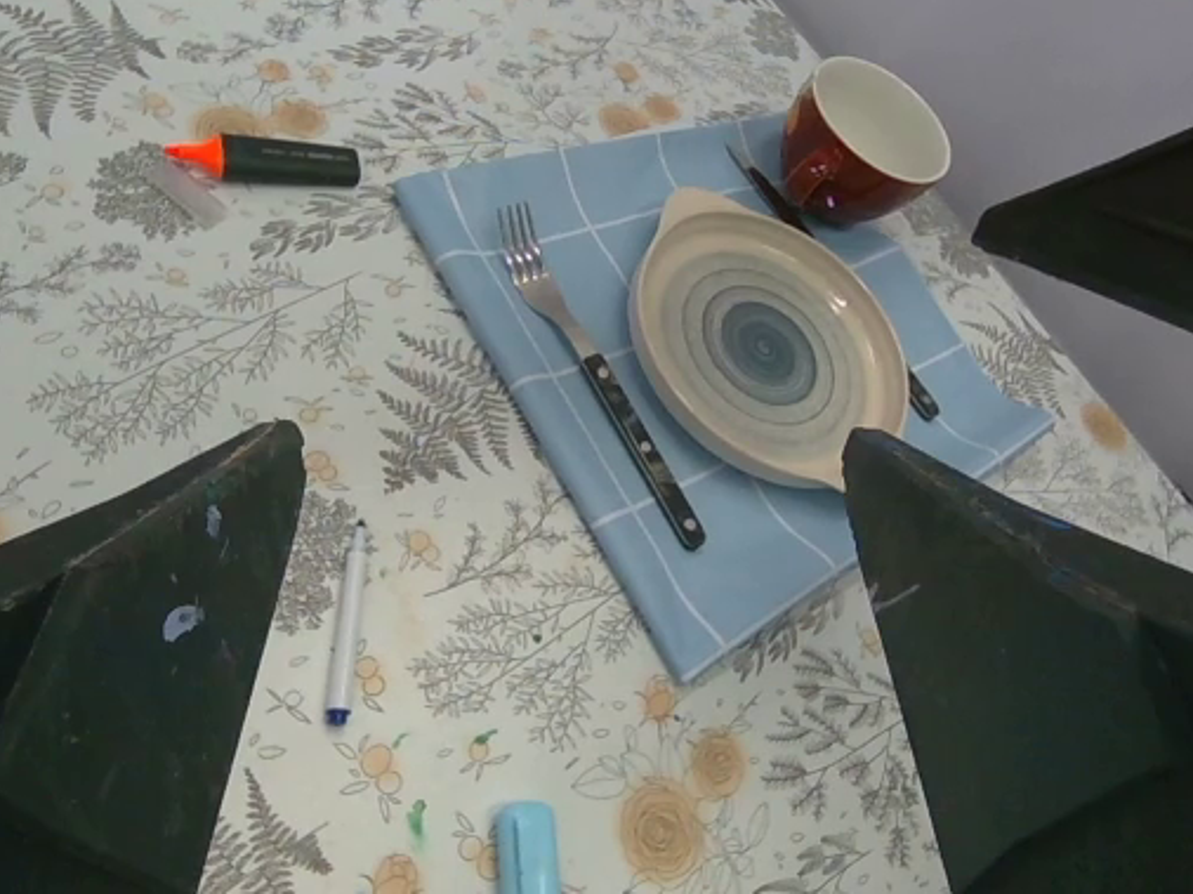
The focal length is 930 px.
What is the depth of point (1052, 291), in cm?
73.8
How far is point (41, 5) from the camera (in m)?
0.502
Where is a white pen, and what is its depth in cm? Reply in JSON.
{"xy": [345, 616], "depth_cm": 38.9}
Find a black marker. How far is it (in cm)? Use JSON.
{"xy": [269, 159], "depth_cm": 48.9}
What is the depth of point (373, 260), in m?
0.499
